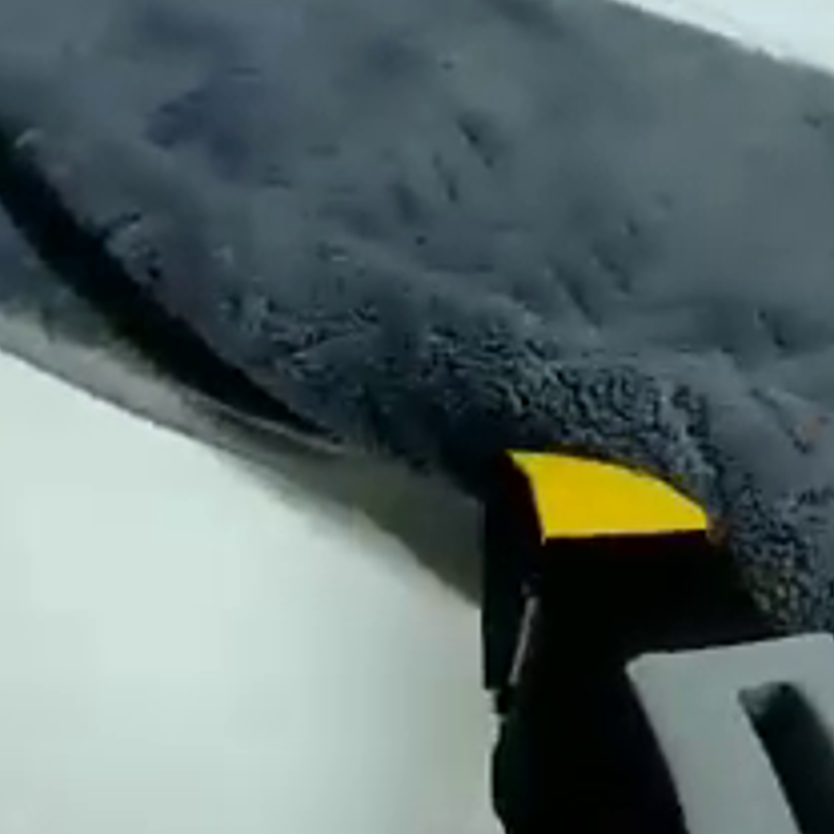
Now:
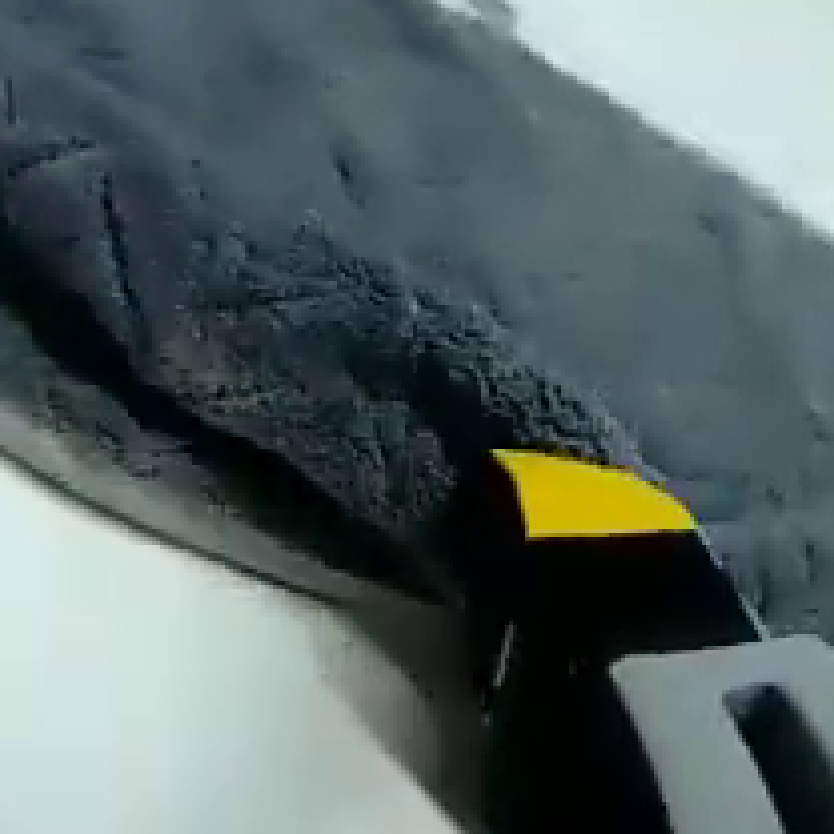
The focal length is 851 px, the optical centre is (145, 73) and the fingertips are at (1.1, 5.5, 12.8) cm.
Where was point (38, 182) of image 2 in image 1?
[176, 210]
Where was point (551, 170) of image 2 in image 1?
[657, 103]
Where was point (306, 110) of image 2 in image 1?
[428, 91]
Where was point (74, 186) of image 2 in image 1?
[213, 210]
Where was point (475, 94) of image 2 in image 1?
[574, 51]
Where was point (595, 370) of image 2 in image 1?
[720, 268]
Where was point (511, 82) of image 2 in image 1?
[605, 33]
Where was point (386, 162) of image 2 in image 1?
[507, 123]
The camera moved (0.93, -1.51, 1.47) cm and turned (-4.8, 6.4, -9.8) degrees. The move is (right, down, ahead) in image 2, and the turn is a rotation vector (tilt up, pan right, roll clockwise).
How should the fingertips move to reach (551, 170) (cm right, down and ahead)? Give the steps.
Match in image 1: (657, 103)
Lens distortion: too large to triangulate
Depth by eye ~ 23.0 cm
Right of the camera ~ 12.0 cm
Down from the camera ~ 2.9 cm
Offset = (right, down, depth) - fingertips = (12.0, 2.9, 23.0) - (1.1, 5.5, 12.8) = (10.9, -2.6, 10.2) cm
Between the fingers? no
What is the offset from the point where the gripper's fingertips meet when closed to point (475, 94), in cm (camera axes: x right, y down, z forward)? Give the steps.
Match in image 1: (574, 51)
Lens distortion: noticeable, but triangulation still works here
With the camera's turn undone = (574, 51) rotated by (4.8, -6.4, 9.8) degrees = (465, 45)
Shift in y = 45 - 94 = -49 px
Pixels from centre = 45 - 73 = -28 px
Depth = (focal length * move down - pixels from centre * move ahead) / shift = (851 * (-1.51) - (-28) * 1.47) / (-49) = (-1285.01 - (-41.16)) / (-49) = -1243.85 / (-49) = 25.4 cm
Right of the camera ~ 10.4 cm
Down from the camera ~ 0.7 cm
Offset = (right, down, depth) - fingertips = (10.4, 0.7, 25.4) - (1.1, 5.5, 12.8) = (9.3, -4.8, 12.6) cm
Between the fingers? no
